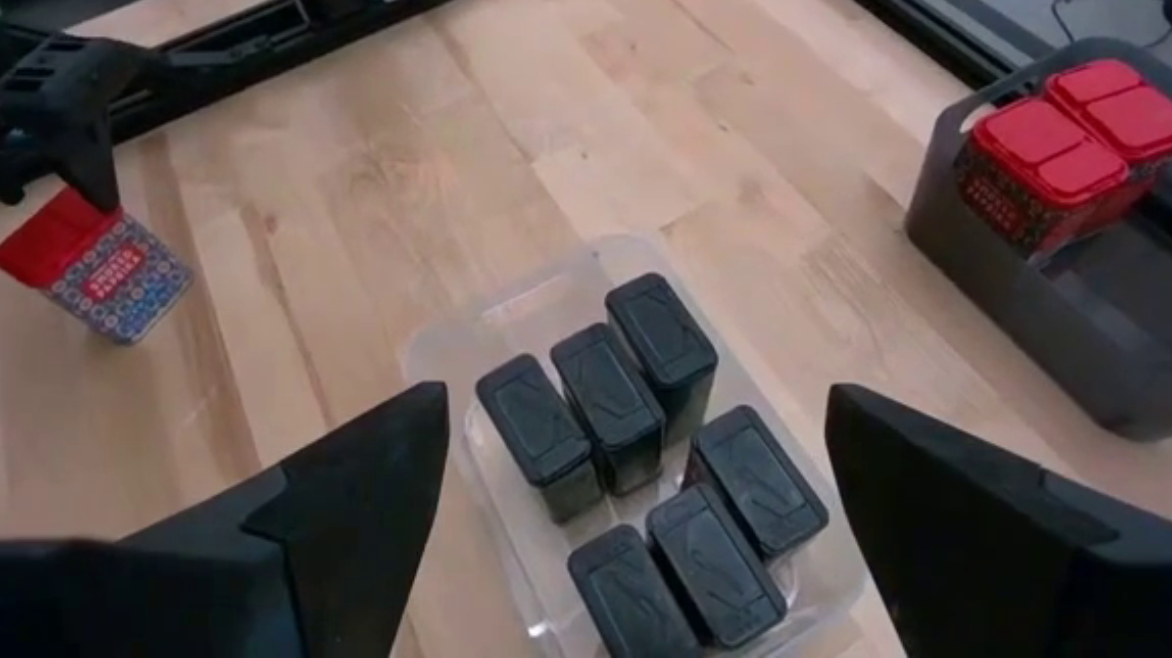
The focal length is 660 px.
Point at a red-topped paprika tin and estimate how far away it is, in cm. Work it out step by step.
Location: (84, 256)
Edges: (65, 306), (126, 215)
Apparent span = sqrt((126 - 65)^2 + (306 - 215)^2) = 110 px
Real span: about 6.4 cm
Distance from the camera = focal length * real span / apparent span = 660 * 6.4 / 110 = 38.4 cm
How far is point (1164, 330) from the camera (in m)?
0.366
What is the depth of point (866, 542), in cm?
9.3
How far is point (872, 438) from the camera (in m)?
0.091
